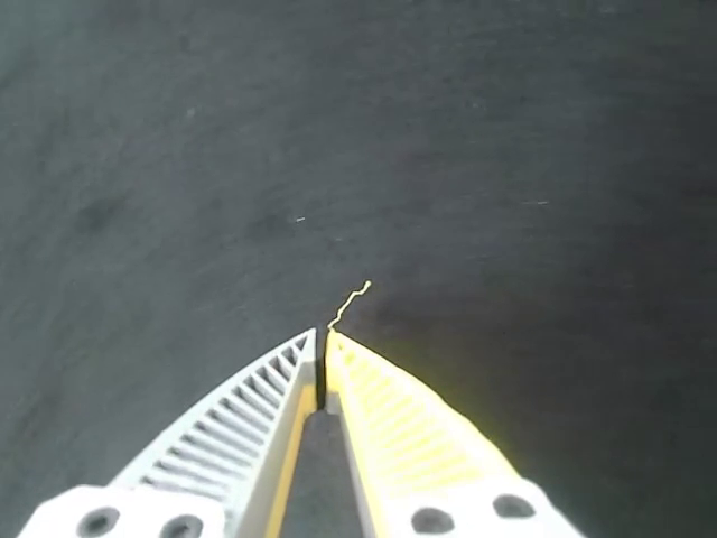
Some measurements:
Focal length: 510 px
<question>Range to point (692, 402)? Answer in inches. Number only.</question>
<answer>5.0</answer>
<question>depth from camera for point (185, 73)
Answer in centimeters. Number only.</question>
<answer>17.5</answer>
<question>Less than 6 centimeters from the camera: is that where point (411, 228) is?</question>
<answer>Nope.</answer>
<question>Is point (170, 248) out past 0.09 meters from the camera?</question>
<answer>Yep.</answer>
